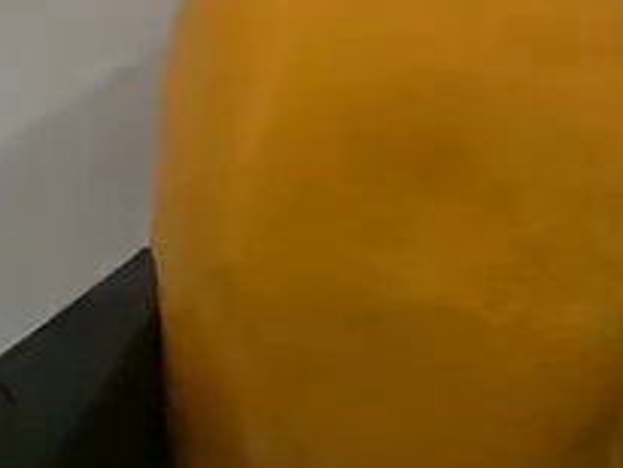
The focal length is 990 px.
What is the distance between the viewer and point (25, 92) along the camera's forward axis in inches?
4.96

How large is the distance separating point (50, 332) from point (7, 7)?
5.8cm

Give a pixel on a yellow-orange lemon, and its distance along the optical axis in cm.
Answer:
(417, 192), 7.3 cm

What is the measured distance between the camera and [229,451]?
8.2cm

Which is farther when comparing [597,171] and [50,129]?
[50,129]

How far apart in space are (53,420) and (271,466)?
0.065ft

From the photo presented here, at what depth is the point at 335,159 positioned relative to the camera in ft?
0.237

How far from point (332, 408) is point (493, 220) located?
1.9 cm

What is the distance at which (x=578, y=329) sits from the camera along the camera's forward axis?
0.253 ft

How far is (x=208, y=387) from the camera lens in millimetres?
81

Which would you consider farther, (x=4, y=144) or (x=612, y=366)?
(x=4, y=144)

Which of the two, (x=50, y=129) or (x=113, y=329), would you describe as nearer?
(x=113, y=329)

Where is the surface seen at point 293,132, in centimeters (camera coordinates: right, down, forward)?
(-0.1, -0.8, 7.2)

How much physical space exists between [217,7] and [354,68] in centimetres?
1.6

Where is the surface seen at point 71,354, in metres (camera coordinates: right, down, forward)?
(-0.019, 0.009, 0.079)

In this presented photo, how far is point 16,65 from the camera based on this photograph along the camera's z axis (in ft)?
0.412

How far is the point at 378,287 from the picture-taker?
7.4 cm

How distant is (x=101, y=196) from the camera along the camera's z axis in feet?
0.420
